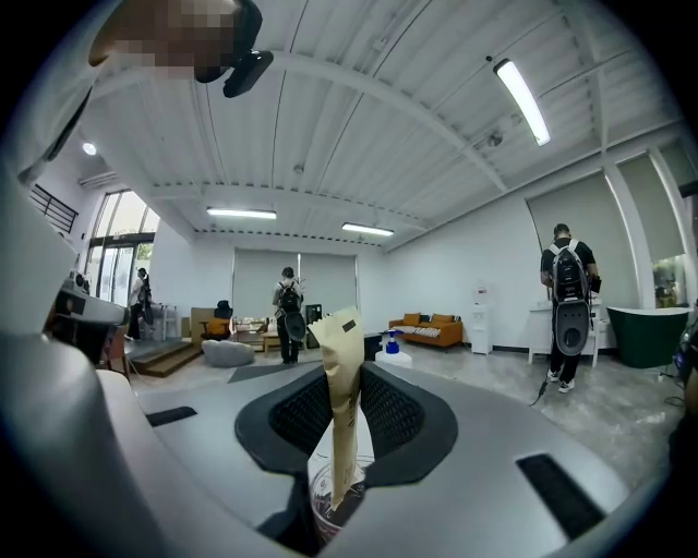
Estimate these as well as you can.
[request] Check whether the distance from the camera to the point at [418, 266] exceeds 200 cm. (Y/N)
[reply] Y.
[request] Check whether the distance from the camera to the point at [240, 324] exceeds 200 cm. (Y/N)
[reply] Y.
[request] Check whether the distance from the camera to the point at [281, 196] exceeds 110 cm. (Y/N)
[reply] Y.
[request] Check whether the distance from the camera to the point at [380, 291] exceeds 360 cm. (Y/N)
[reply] Y.
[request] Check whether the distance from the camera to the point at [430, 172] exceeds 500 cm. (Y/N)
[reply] N.
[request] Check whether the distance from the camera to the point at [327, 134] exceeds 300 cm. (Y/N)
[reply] N.
